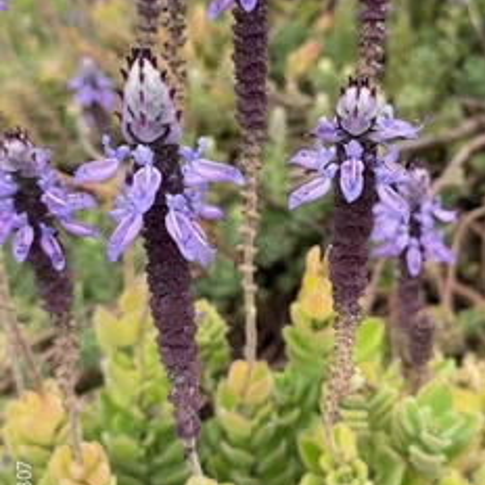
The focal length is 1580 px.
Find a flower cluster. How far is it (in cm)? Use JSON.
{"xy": [151, 174], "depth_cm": 57.9}
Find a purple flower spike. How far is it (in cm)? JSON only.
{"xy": [354, 147], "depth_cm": 60.8}
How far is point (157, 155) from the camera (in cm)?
58.4
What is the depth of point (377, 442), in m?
0.756
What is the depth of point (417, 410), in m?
0.723
